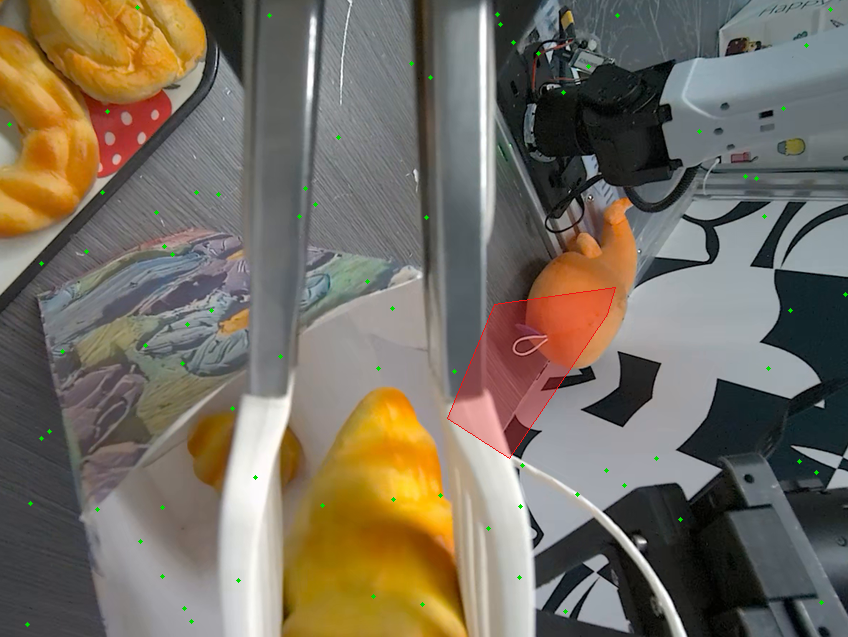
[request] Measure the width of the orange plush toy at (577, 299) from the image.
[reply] approximately 9.3 cm
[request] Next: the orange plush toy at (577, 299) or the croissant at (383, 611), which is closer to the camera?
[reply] the croissant
